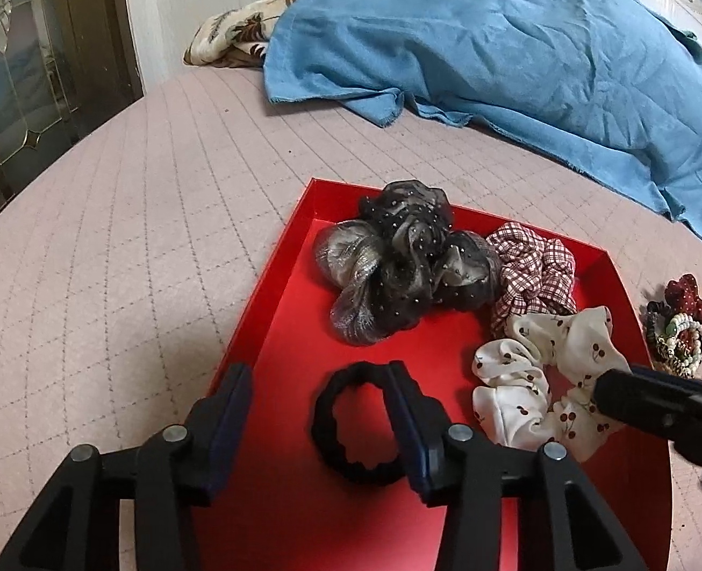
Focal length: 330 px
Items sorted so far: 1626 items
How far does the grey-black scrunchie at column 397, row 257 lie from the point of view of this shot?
Relative to the camera, the grey-black scrunchie at column 397, row 257 sits at a depth of 15.0 cm.
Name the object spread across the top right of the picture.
A blue cloth
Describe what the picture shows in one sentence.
Several scrunchies and a black hair tie sit in a red tray on a pale pink quilted surface, with a blue cloth behind and black gripper parts in the foreground.
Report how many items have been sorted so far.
So far, 1626 items have been sorted.
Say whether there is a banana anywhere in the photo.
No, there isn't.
